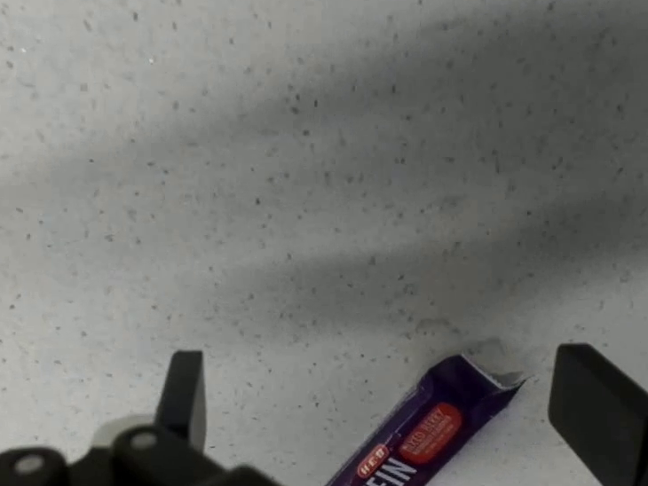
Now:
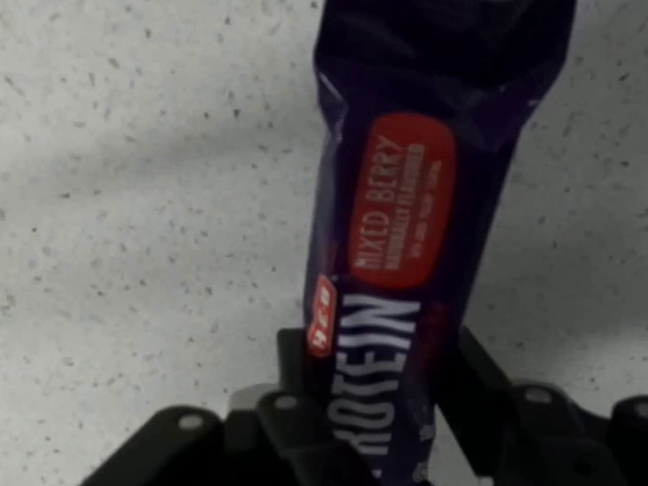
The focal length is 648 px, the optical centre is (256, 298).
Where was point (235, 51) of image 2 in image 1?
[318, 378]
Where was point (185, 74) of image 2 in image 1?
[289, 389]
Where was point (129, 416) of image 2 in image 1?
out of view
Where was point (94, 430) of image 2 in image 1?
out of view
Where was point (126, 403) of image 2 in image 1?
out of view
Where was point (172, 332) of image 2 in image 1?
out of view
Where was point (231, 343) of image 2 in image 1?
out of view
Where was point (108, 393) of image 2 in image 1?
out of view
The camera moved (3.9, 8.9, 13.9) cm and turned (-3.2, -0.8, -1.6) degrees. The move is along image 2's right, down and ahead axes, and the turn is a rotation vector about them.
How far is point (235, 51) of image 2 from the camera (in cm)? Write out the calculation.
In image 1: (318, 378)
Lens distortion: small
With the camera's turn undone = (318, 378) rotated by (3.2, 0.8, 1.6) degrees = (325, 343)
Shift in y = 343 - 51 = 292 px
Pixels from centre = 343 - 298 = 45 px
Depth = (focal length * move down - pixels from centre * move ahead) / shift = (648 * 8.9 - 45 * 13.9) / 292 = (5767.2 - 625.5) / 292 = 5141.7 / 292 = 17.6 cm
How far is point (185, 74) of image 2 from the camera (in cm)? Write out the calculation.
In image 1: (289, 389)
Lens distortion: small
With the camera's turn undone = (289, 389) rotated by (3.2, 0.8, 1.6) degrees = (296, 353)
Shift in y = 353 - 74 = 279 px
Pixels from centre = 353 - 298 = 55 px
Depth = (focal length * move down - pixels from centre * move ahead) / shift = (648 * 8.9 - 55 * 13.9) / 279 = (5767.2 - 764.5) / 279 = 5002.7 / 279 = 17.9 cm
